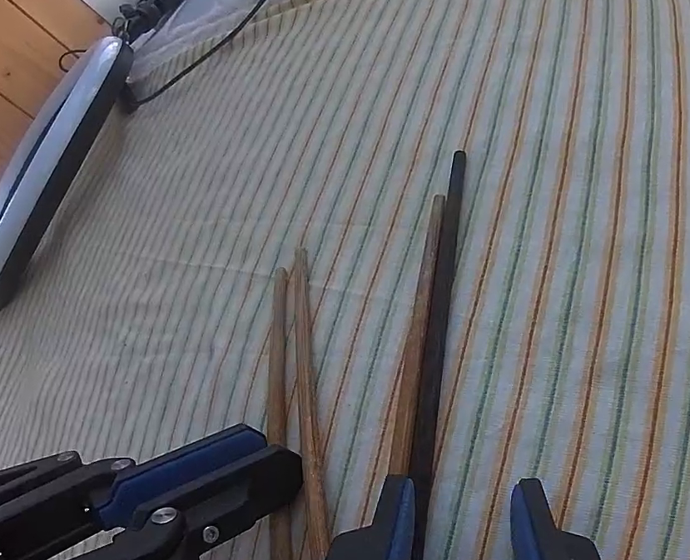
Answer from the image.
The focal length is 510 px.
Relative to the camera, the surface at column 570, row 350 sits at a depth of 0.126 m.
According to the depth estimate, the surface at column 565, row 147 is 0.154 m from the camera.
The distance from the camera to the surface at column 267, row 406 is 0.169 m.
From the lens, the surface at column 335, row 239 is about 0.187 m away.
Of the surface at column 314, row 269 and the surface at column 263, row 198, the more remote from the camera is the surface at column 263, row 198.
